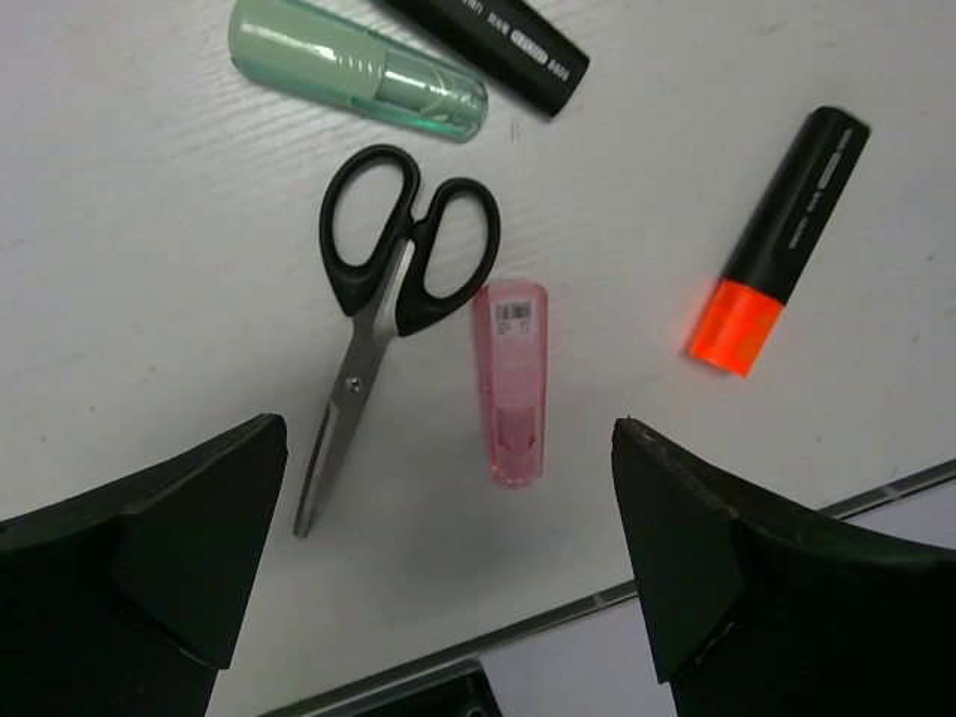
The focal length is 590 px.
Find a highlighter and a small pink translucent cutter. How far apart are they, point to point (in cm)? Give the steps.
Highlighter: pixel (784, 230), depth ≈ 22.1 cm
Small pink translucent cutter: pixel (510, 306), depth ≈ 21.6 cm
Offset across the image ≈ 10.9 cm
Depth offset = 22.1 − 21.6 = 0.5 cm
Total distance = √(offset across the image² + depth offset²) = √(10.9² + 0.5²) = 10.9 cm
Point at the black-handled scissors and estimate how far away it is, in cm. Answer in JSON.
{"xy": [386, 299], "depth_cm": 21.5}
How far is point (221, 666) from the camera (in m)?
0.115
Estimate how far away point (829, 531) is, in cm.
7.7
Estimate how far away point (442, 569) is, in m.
0.256
